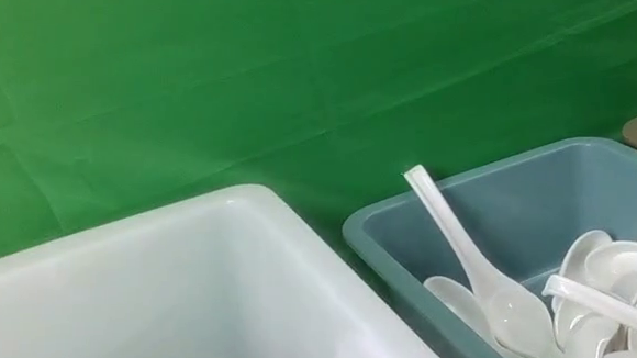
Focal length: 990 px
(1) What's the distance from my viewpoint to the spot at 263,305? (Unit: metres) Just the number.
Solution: 0.632
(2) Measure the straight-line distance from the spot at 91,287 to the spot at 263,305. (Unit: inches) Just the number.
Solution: 4.0
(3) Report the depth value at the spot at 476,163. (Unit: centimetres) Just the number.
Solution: 75.5
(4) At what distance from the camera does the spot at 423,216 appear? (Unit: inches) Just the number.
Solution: 28.6
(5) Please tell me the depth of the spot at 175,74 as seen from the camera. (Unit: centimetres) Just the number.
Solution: 64.3
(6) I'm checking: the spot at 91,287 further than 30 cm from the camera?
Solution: Yes.
